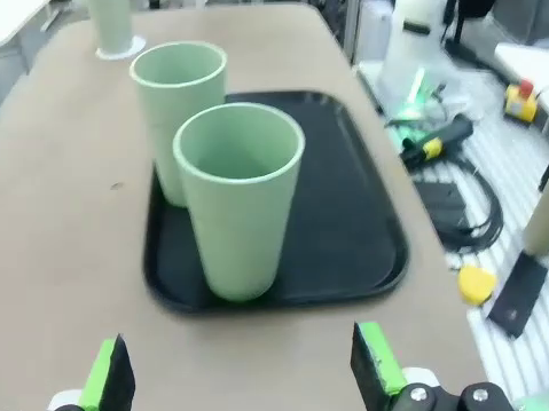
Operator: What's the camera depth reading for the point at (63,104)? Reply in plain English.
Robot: 57.5 centimetres or so.
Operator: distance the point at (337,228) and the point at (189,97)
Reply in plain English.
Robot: I get 20.5 centimetres.
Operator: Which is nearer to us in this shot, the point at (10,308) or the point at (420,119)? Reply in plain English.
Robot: The point at (10,308) is closest.
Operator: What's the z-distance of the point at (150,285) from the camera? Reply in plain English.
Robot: 35.9 centimetres.
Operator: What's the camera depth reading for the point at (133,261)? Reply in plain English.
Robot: 39.1 centimetres, roughly.
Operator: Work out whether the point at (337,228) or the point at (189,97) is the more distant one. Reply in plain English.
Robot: The farther one is the point at (337,228).
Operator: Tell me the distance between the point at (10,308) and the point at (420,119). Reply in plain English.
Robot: Around 78.1 centimetres.
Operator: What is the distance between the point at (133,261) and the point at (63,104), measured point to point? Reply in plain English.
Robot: Roughly 33.9 centimetres in a straight line.
